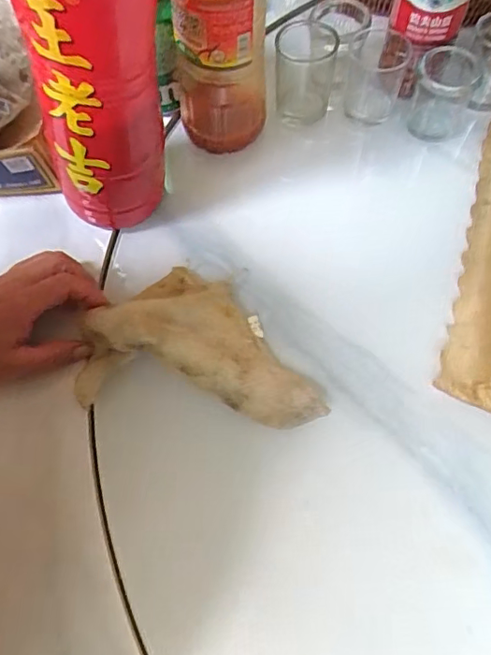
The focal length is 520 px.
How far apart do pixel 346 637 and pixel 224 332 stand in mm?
222

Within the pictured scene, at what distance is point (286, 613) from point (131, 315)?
229mm

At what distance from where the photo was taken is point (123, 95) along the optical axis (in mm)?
332

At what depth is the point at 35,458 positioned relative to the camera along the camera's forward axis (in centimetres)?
39.6

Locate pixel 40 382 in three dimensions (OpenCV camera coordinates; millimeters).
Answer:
(-160, 43, 404)

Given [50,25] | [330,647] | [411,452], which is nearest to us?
[50,25]

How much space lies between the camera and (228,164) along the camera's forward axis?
0.512m

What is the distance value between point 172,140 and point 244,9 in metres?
0.161

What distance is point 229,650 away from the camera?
331 mm

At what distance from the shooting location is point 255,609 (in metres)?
0.342

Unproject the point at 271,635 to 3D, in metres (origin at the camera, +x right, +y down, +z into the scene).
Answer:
(0.017, 0.201, 0.335)

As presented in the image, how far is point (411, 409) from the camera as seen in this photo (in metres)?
0.396

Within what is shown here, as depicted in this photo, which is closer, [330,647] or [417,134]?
[330,647]

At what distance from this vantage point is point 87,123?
35.1cm

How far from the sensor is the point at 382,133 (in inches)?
20.88

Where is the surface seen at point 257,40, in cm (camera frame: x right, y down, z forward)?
(0.9, -21.3, 39.6)

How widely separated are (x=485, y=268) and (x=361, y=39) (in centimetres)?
24.9

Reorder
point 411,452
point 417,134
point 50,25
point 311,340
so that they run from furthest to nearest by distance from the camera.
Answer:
point 417,134, point 311,340, point 411,452, point 50,25

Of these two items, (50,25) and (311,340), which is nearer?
(50,25)

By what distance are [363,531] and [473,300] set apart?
20.1 centimetres

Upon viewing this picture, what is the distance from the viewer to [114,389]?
0.394 m

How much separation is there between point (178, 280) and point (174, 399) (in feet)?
0.341

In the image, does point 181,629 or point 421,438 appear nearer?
point 181,629
